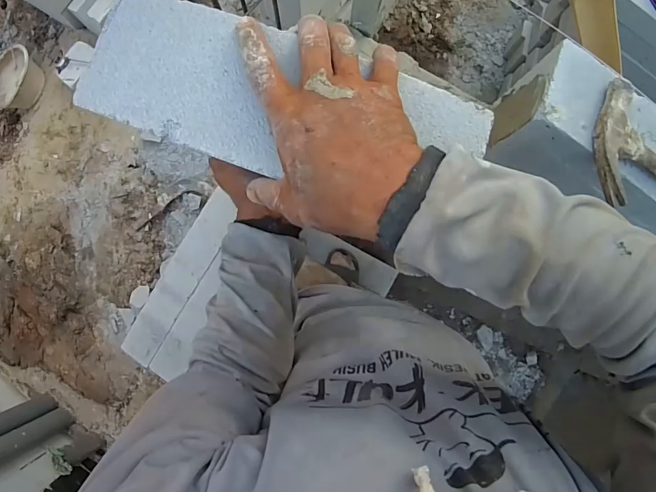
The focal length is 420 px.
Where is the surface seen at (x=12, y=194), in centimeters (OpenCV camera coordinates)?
(-142.4, -15.9, 150.8)

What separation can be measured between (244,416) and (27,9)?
2.31 m

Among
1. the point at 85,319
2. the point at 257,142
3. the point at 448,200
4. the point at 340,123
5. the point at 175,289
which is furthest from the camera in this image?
the point at 85,319

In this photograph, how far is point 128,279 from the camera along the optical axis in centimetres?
148.1

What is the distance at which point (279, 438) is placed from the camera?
0.24 metres

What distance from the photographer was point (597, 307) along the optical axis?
0.19m

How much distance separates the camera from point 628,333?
0.604ft

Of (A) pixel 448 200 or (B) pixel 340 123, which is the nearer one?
(A) pixel 448 200

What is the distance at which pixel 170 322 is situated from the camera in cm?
107.4

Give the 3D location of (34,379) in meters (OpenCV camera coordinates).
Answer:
(-1.348, 0.693, 1.560)

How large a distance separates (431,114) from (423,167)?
0.09 m

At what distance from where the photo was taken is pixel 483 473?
207 millimetres

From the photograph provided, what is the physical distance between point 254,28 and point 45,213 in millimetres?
1704

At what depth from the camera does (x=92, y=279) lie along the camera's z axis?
1.52 meters

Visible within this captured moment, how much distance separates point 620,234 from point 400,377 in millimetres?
205

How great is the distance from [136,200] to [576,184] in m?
1.50

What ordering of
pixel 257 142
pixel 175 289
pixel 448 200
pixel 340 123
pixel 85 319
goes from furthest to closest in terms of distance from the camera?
pixel 85 319
pixel 175 289
pixel 257 142
pixel 340 123
pixel 448 200

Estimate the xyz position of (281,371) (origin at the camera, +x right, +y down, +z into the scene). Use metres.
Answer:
(-0.044, 0.121, 0.390)

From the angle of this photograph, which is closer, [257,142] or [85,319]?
[257,142]

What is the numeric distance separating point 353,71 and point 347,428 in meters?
0.22

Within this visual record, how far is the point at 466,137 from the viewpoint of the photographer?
282 mm

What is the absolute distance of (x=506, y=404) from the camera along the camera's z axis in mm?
292
